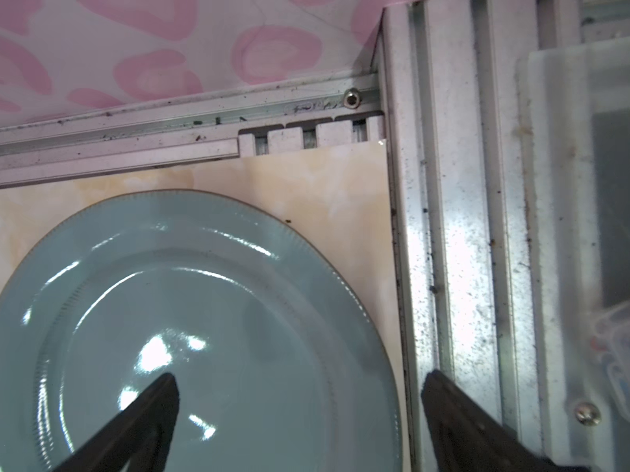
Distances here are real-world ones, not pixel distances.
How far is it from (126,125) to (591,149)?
0.27 metres

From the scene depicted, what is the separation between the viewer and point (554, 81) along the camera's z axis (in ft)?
0.44

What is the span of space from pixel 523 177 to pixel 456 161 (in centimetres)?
3.2

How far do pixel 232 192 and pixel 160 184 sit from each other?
0.04 m

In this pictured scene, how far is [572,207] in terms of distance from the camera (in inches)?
5.31

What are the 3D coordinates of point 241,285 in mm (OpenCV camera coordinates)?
(-41, 25, 142)

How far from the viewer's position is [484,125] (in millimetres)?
138

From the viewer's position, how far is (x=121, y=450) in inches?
2.52

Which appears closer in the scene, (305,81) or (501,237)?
(501,237)

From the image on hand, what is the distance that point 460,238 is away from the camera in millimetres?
139

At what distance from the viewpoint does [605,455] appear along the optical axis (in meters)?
0.14

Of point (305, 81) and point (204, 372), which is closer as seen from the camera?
point (204, 372)

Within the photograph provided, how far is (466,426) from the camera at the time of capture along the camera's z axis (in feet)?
0.23

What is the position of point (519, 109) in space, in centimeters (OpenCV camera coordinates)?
(9.9, -5.8, 13.6)

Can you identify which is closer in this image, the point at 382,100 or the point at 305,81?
the point at 382,100

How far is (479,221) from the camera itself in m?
0.14

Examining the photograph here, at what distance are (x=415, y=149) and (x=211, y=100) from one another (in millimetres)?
136

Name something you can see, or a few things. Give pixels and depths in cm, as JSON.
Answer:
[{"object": "plain grey-blue plate", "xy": [188, 306], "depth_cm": 14.6}]
